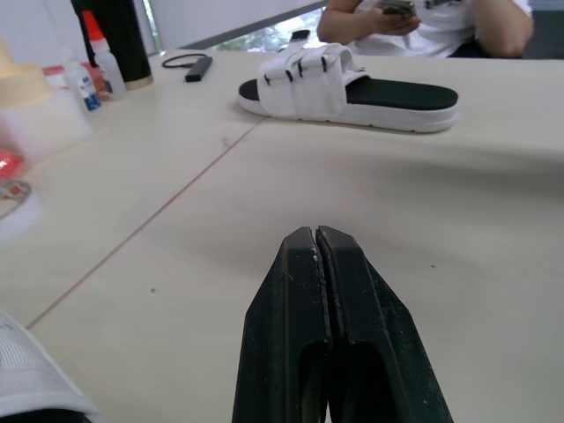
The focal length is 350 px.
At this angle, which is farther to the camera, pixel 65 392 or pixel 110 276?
pixel 110 276

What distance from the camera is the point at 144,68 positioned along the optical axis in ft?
1.69

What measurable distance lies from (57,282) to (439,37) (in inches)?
39.34

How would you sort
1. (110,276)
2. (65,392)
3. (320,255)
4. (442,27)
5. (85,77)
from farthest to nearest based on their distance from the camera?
(442,27) → (85,77) → (110,276) → (65,392) → (320,255)

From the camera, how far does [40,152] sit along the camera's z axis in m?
0.35

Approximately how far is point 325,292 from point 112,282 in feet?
0.61

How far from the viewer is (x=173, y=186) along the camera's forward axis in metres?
0.29

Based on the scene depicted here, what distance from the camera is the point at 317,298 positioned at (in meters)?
0.07

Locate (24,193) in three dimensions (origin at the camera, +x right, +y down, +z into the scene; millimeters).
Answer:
(-219, -17, 288)

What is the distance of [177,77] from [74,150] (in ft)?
0.81

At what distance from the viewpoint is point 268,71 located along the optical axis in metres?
0.36

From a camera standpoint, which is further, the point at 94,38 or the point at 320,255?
the point at 94,38

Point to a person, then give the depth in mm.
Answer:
[424, 18], 875 mm

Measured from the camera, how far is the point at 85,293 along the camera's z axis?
20.5cm

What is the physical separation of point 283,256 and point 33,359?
5.35 inches

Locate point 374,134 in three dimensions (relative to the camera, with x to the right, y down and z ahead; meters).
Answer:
(0.092, -0.079, 0.345)

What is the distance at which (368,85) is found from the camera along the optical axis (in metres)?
0.38

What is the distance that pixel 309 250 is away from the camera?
0.08m
